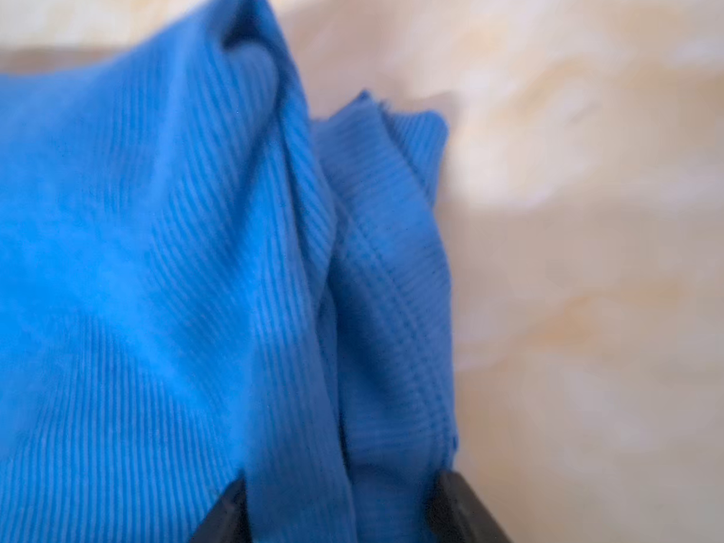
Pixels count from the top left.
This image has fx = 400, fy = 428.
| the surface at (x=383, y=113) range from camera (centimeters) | 11 |
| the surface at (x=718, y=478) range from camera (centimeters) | 9 |
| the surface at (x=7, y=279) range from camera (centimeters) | 10 |
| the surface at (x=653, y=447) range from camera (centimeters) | 9 |
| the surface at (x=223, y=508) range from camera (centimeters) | 8 |
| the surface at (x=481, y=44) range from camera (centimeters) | 11 |
